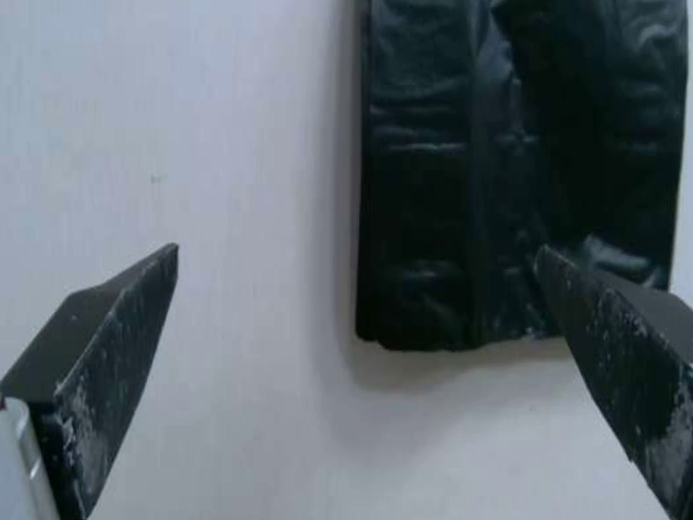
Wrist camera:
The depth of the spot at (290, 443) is forty centimetres.
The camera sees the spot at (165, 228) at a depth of thirty-six centimetres.
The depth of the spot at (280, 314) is thirty-eight centimetres.
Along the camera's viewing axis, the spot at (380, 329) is thirty-six centimetres out.
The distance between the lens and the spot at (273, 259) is thirty-eight centimetres.
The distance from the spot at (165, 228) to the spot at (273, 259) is nine centimetres.
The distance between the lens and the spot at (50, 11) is thirty-two centimetres.
